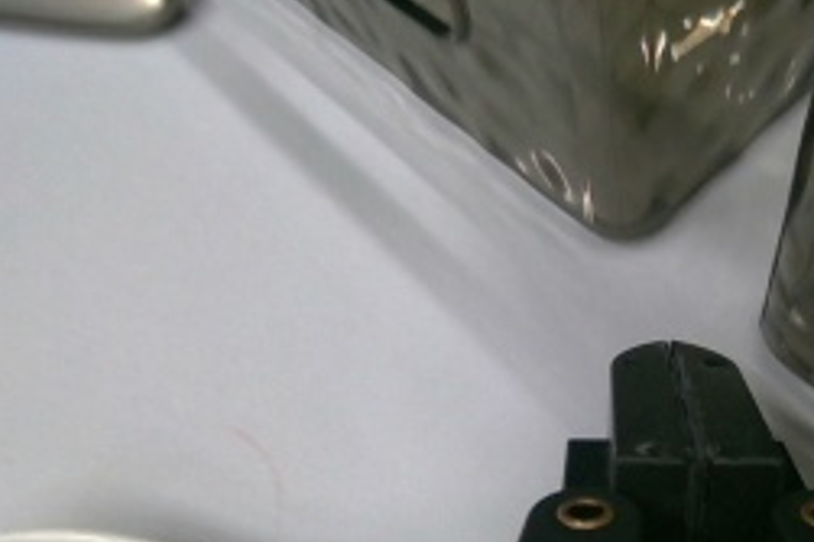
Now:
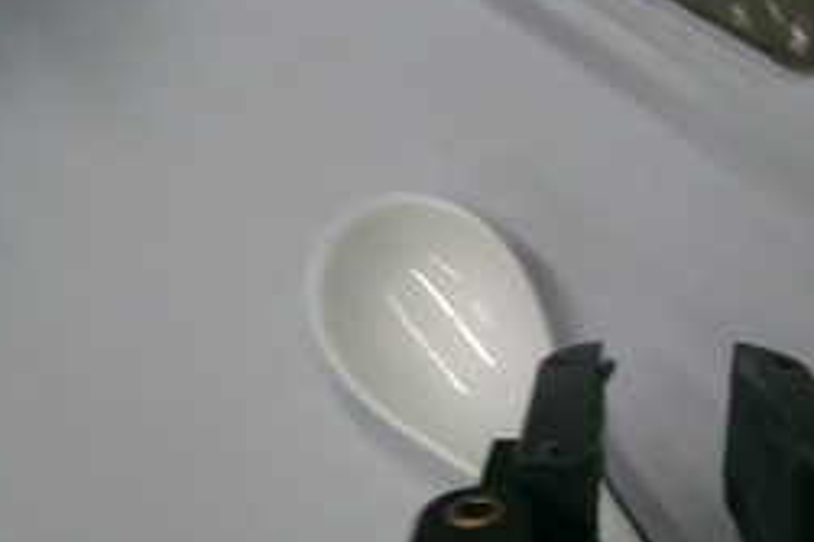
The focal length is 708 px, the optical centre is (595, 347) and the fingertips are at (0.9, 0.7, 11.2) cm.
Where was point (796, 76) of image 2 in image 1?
[603, 243]
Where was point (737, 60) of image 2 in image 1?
[537, 217]
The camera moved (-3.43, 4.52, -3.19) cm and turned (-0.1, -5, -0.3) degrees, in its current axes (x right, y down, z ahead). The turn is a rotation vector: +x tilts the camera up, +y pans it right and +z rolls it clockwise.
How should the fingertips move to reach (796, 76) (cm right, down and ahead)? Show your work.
Match in image 1: (603, 243)
Lens distortion: small
Corrected for the turn = (603, 243) rotated by (0.1, 5, 0.3) degrees = (666, 241)
Shift in y = 241 - 76 = 165 px
Pixels from centre = 241 - 347 = -106 px
Depth = (focal length * move down - pixels from centre * move ahead) / shift = (708 * 4.52 - (-106) * (-3.19)) / 165 = (3200.16 - 338.14) / 165 = 2862.02 / 165 = 17.3 cm
Right of the camera = (x - centre x) * depth / focal length = (796 - 595) * 17.3 / 708 = 4.9 cm
Down from the camera = (y - centre y) * depth / focal length = (76 - 347) * 17.3 / 708 = -6.6 cm
Offset = (right, down, depth) - fingertips = (4.9, -6.6, 17.3) - (0.9, 0.7, 11.2) = (4.0, -7.3, 6.1) cm
Between the fingers? no
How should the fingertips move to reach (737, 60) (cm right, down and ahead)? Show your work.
Match in image 1: (537, 217)
Lens distortion: small
Corrected for the turn = (537, 217) rotated by (0.1, 5, 0.3) degrees = (600, 216)
Shift in y = 216 - 60 = 156 px
Pixels from centre = 216 - 347 = -131 px
Depth = (focal length * move down - pixels from centre * move ahead) / shift = (708 * 4.52 - (-131) * (-3.19)) / 156 = (3200.16 - 417.89) / 156 = 2782.27 / 156 = 17.8 cm
Right of the camera = (x - centre x) * depth / focal length = (737 - 595) * 17.8 / 708 = 3.6 cm
Down from the camera = (y - centre y) * depth / focal length = (60 - 347) * 17.8 / 708 = -7.2 cm
Offset = (right, down, depth) - fingertips = (3.6, -7.2, 17.8) - (0.9, 0.7, 11.2) = (2.7, -7.9, 6.6) cm
Between the fingers? no
